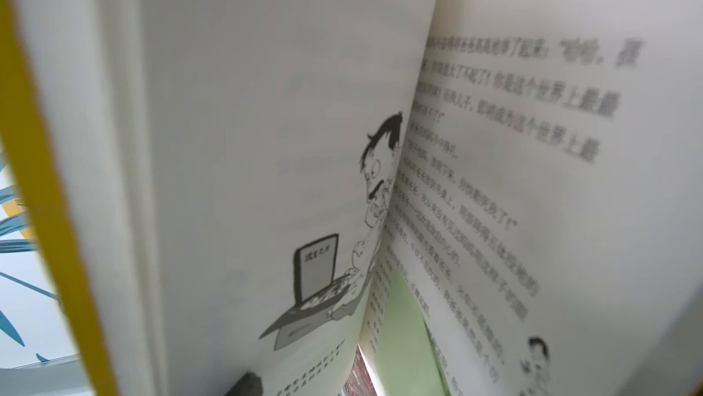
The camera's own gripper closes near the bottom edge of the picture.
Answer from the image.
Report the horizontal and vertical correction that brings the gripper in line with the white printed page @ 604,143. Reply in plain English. The lateral and vertical move bringing the gripper in line with the white printed page @ 604,143 is 47 mm to the right and 73 mm up.
